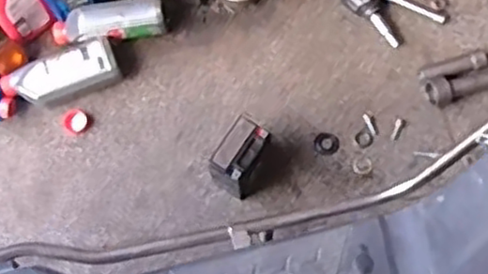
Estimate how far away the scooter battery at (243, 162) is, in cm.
134.7
